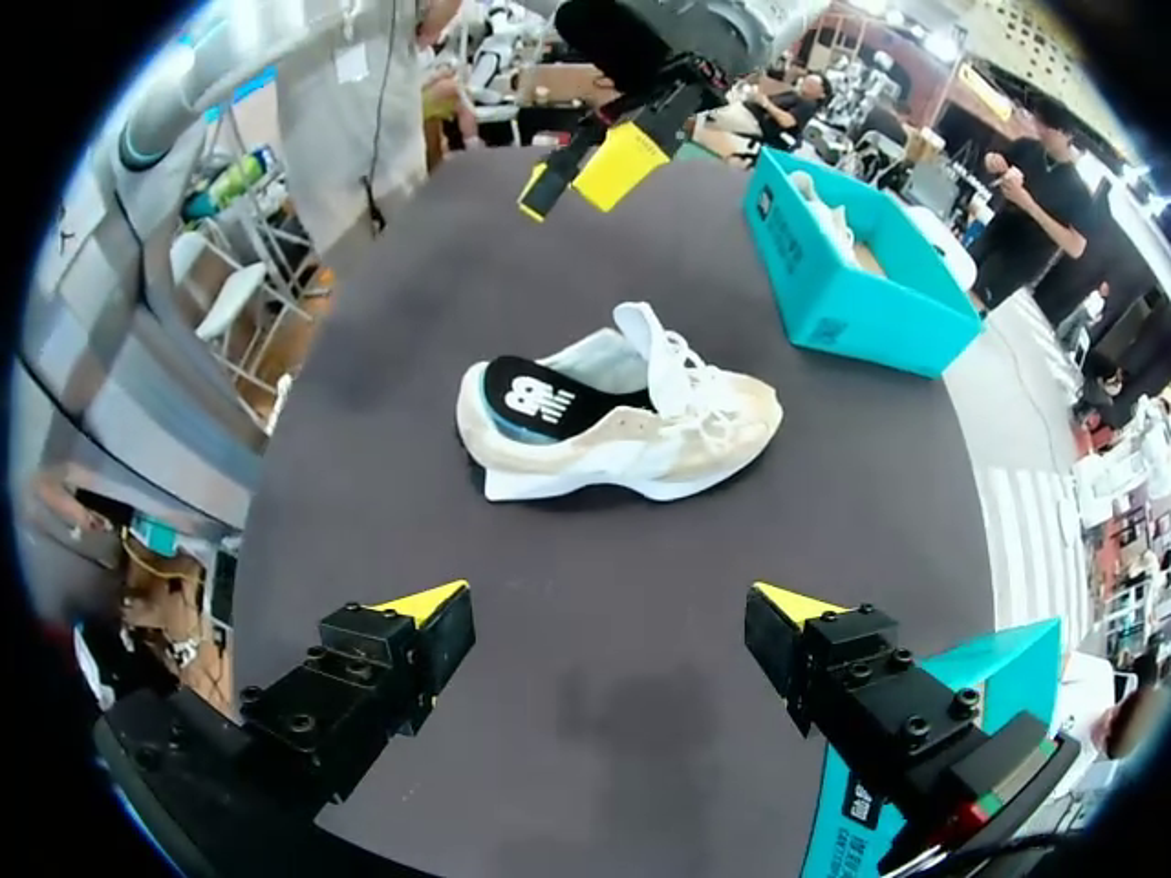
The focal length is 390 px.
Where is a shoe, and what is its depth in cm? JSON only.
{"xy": [623, 430], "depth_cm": 26.0}
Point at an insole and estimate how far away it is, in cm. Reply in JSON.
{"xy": [544, 394], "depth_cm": 28.2}
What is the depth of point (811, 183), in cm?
45.8
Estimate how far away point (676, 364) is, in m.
0.236
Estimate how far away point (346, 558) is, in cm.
29.5
